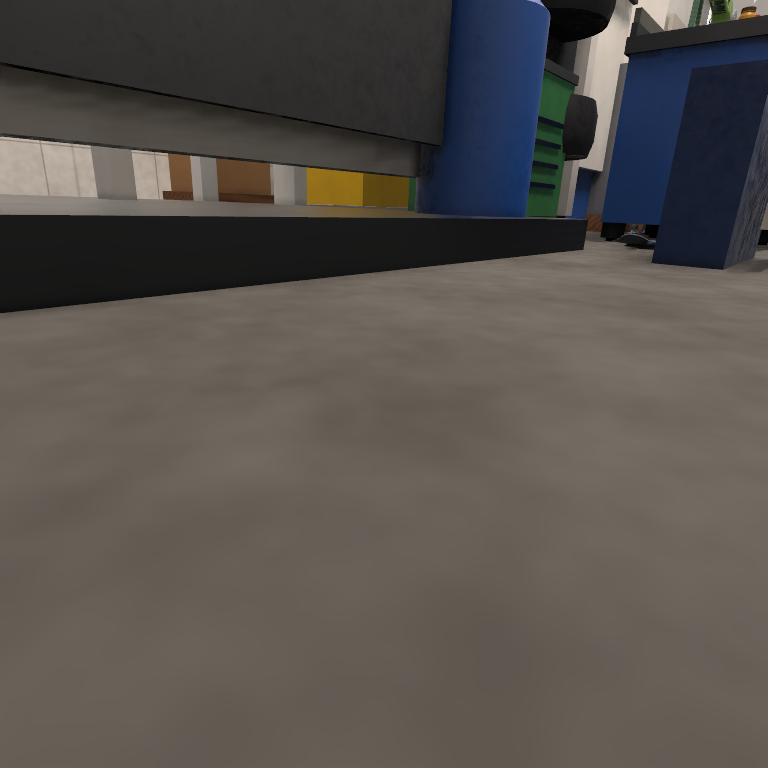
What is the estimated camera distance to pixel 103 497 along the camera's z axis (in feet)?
0.872

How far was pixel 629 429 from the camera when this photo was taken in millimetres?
375

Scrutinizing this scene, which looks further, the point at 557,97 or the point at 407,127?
the point at 557,97

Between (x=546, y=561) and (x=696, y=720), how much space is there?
79 millimetres

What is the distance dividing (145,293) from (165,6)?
2.189ft

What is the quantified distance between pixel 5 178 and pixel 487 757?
6583 mm

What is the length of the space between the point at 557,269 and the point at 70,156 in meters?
5.972

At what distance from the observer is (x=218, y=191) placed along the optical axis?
151.67 inches

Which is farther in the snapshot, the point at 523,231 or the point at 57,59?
the point at 523,231

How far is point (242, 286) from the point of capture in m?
0.911

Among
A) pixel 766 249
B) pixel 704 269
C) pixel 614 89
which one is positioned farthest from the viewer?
pixel 614 89

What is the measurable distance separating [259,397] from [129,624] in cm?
23.3

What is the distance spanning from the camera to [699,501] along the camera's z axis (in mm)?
284

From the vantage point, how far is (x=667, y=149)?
2.471m

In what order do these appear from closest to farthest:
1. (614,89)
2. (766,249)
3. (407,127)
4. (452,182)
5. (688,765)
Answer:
1. (688,765)
2. (407,127)
3. (452,182)
4. (766,249)
5. (614,89)

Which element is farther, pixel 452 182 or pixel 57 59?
pixel 452 182

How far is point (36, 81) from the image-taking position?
39.00 inches

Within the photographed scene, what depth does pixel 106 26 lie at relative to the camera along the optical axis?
0.955m

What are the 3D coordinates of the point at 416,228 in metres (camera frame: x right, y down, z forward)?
(0.080, -0.381, 1.246)

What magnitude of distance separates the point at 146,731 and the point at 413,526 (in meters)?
0.136

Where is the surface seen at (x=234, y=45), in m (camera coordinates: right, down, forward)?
(-0.337, -0.763, 1.147)

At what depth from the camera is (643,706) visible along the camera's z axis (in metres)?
0.165

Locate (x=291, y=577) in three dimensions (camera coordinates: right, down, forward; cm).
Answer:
(-3.9, 8.2, 21.5)
